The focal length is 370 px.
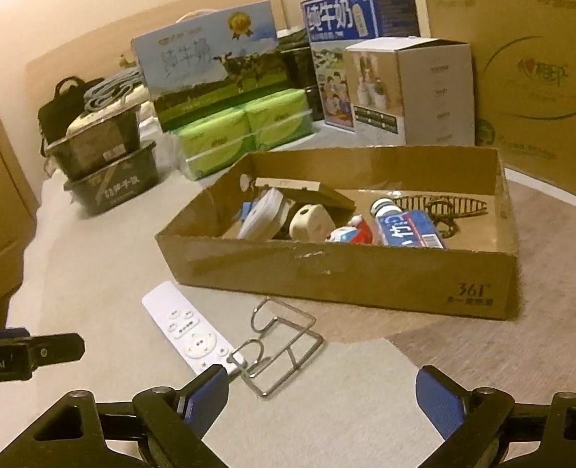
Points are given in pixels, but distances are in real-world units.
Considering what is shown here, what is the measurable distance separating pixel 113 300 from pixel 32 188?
61.75 inches

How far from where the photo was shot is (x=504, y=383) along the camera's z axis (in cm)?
21.3

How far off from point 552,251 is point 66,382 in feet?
1.682

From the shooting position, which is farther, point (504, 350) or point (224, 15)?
point (224, 15)

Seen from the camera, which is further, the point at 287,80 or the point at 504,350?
the point at 287,80

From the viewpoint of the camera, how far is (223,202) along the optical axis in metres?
0.474

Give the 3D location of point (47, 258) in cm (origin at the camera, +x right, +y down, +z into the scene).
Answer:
(-44.3, 2.9, 58.2)

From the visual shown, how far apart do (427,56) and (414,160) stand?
0.140 meters

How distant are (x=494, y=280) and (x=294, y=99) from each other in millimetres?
557

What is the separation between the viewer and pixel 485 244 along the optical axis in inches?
13.38

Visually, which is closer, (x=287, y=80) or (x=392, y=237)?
(x=392, y=237)

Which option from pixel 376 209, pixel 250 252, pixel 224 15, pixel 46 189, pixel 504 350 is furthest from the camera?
pixel 46 189

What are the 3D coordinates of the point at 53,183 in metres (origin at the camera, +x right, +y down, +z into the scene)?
(-0.791, -0.192, 1.074)

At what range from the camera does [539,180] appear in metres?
0.424

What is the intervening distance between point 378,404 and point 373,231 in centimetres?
21.2

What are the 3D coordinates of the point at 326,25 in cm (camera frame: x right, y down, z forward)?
(6.2, -39.0, 61.3)

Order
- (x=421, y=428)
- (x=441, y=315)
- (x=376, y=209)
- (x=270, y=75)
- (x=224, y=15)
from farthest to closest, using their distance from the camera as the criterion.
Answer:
(x=270, y=75)
(x=224, y=15)
(x=376, y=209)
(x=441, y=315)
(x=421, y=428)

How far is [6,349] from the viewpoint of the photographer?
0.483 feet

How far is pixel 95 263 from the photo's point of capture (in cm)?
50.6

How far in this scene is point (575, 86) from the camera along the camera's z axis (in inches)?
12.41

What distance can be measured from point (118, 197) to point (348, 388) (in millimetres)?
609

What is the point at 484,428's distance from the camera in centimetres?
6.4

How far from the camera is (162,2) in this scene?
4.943 ft
